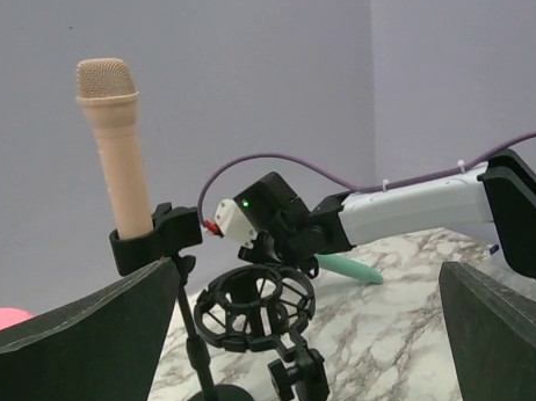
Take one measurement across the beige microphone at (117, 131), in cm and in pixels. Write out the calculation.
Real span ≈ 16.2 cm
Opposite edges: (95, 59), (149, 231)
Apparent span = √((149 − 95)² + (231 − 59)²) = 180 px
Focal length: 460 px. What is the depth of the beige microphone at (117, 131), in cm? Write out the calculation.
Distance from the camera = focal length × real span ÷ apparent span = 460 × 16.2 ÷ 180 = 41.4 cm
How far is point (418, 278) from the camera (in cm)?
87.9
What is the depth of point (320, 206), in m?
0.592
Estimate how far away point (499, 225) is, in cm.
46.9
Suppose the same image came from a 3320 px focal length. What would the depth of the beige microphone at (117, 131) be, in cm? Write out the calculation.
Distance from the camera = focal length × real span ÷ apparent span = 3320 × 16.2 ÷ 180 = 298.8 cm
